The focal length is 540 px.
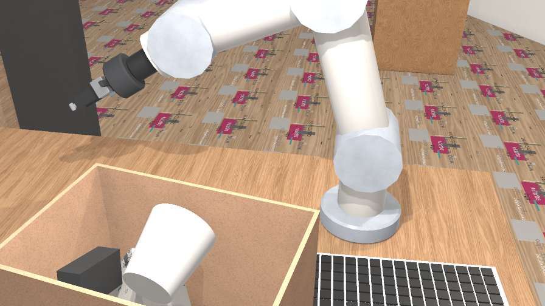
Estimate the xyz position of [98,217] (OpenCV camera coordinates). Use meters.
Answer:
(-0.232, 0.086, 0.720)

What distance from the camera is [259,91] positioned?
2897 mm

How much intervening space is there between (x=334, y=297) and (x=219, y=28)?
43.4 centimetres

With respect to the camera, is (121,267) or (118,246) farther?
(118,246)

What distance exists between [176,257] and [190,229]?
0.033 m

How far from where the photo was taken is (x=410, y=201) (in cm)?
101.6

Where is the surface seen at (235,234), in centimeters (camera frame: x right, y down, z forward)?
(-4.7, 10.2, 67.7)

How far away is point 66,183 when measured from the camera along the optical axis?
1048mm

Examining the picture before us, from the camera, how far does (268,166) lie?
1.114 meters

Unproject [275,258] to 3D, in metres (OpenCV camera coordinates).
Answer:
(0.004, 0.132, 0.675)

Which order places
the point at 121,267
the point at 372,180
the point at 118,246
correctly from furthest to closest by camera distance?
the point at 372,180 → the point at 118,246 → the point at 121,267

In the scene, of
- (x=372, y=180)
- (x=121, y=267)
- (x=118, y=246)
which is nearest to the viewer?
(x=121, y=267)

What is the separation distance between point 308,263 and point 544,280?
1388mm

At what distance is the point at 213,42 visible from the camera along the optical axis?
838 mm

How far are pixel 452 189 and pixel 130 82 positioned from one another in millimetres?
635

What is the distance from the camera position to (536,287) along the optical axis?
167.7 centimetres

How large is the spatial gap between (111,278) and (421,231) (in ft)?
1.780

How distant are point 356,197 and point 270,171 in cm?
25.0

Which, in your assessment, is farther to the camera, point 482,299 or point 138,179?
point 482,299

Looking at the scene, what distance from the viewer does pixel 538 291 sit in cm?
166.4

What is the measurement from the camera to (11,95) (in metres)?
2.274

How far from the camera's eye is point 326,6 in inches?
28.53
